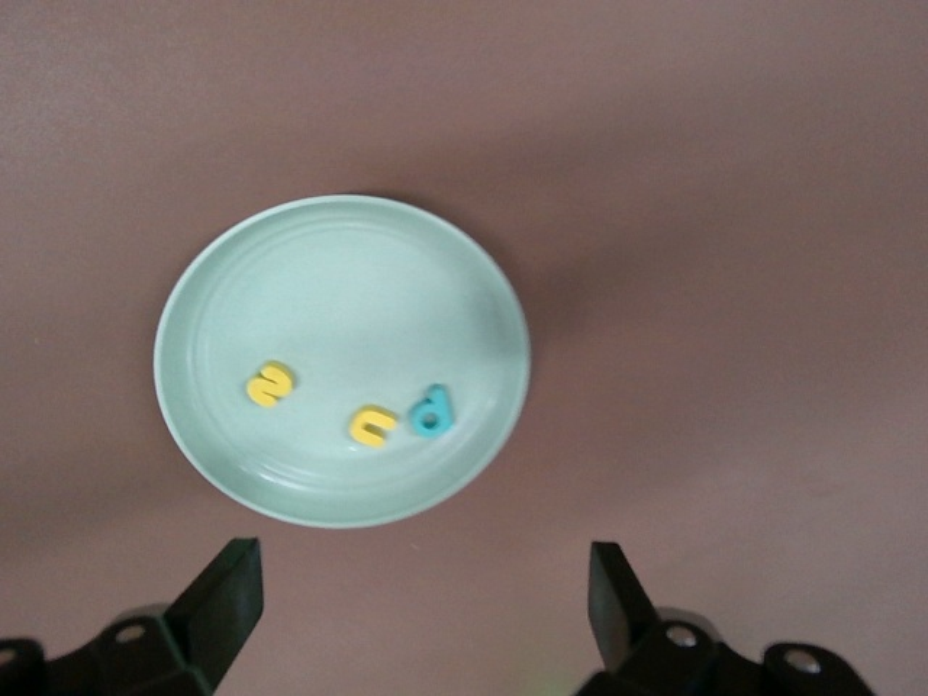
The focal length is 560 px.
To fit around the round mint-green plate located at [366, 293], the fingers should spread 19.8 cm.
